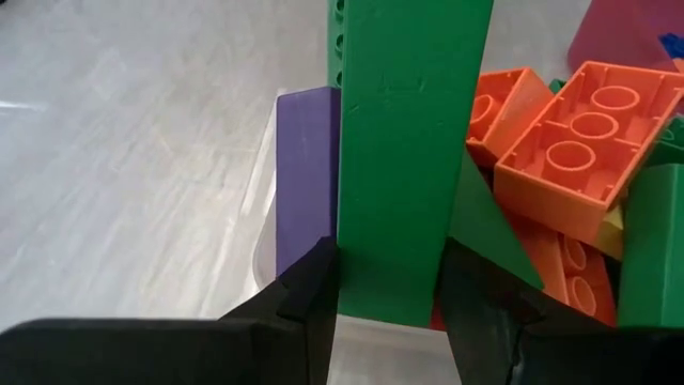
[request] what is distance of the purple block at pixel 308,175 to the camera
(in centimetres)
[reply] 12.0 cm or so.
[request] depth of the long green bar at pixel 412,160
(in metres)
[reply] Maybe 0.086 m.
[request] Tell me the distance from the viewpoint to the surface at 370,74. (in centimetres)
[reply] I'd say 7.9 cm.
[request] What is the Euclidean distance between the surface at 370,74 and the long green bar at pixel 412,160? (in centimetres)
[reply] I'd say 2.3 cm.
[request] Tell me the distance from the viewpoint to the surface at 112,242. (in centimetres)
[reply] The surface at 112,242 sits about 19.3 cm away.
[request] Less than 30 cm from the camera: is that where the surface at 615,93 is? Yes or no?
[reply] Yes.
